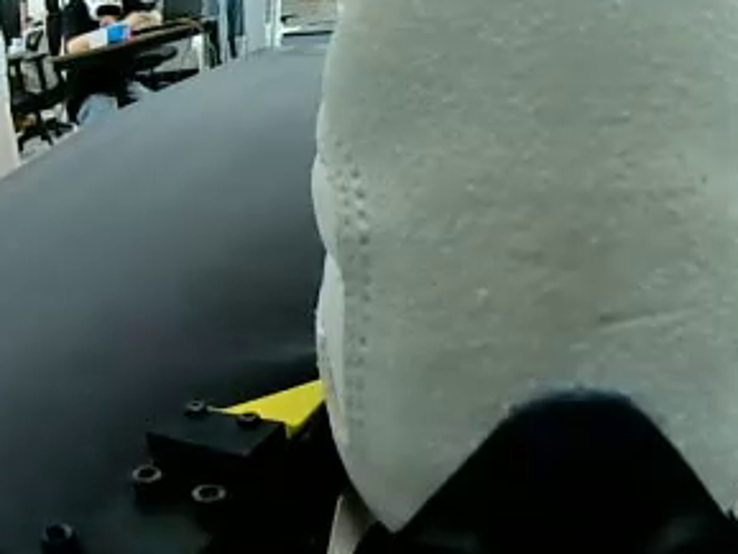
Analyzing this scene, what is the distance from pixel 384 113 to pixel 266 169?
275 mm

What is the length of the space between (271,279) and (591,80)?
17.3 centimetres

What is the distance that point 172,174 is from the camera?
13.27 inches

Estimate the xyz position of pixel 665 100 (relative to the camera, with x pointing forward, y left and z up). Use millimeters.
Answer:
(52, -34, 20)

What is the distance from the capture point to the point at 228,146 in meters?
0.381

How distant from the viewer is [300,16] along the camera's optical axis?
4041 mm

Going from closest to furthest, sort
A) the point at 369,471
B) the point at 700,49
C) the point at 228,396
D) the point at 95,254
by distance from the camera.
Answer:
the point at 700,49 → the point at 369,471 → the point at 228,396 → the point at 95,254

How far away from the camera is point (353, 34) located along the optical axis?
6.7 cm

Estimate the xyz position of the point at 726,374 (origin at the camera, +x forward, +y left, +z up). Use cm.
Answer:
(5.9, -4.5, -1.5)

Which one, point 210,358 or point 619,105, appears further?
point 210,358

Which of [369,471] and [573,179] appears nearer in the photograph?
[573,179]

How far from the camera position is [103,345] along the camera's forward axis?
0.184 metres

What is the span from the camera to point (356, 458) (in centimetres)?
8.0

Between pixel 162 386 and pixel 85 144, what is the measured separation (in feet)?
1.200

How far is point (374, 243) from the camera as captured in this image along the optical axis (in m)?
0.069

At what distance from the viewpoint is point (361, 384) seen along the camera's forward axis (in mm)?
75

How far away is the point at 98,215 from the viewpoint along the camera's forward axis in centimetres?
29.0

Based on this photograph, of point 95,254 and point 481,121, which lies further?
point 95,254

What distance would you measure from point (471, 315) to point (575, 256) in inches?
0.56

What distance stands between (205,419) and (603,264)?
0.225ft

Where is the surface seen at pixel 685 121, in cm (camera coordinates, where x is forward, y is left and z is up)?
(5.2, -3.6, 1.8)

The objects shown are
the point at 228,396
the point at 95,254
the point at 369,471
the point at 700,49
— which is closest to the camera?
the point at 700,49

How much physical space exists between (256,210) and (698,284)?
9.56 inches
